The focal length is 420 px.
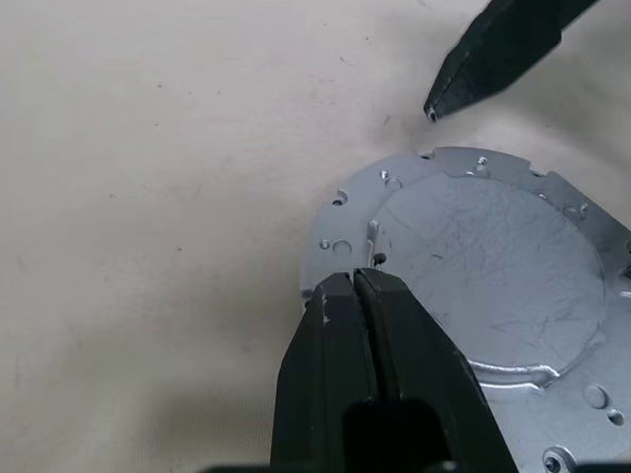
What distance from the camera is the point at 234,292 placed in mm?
136

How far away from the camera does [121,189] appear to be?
0.512 feet

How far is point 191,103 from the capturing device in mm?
183

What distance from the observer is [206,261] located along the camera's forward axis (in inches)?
5.56

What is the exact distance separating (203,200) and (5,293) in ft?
0.228

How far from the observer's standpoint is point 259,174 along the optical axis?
164mm

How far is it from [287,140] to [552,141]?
112mm

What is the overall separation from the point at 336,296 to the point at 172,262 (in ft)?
0.256

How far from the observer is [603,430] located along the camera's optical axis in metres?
0.089

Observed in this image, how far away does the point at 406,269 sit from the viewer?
4.51 inches

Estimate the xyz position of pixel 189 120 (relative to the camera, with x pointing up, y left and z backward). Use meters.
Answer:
(0.049, 0.053, -0.178)

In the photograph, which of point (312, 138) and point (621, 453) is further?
point (312, 138)

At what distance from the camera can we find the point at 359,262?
0.119 meters

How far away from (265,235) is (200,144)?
2.02 inches

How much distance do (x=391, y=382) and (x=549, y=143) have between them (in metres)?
0.159

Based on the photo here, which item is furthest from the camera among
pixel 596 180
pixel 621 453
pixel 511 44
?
pixel 596 180

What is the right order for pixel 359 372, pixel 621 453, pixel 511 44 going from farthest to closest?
pixel 511 44 > pixel 621 453 > pixel 359 372

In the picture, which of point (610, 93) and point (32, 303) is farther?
point (610, 93)

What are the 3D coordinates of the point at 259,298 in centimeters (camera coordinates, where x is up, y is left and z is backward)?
(-2.0, 1.8, -13.6)

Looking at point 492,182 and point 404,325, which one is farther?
point 492,182

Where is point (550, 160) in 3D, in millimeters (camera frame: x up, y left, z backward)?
(31, -96, -174)

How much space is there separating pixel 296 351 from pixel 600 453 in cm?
6.8

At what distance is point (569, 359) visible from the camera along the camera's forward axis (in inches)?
3.88
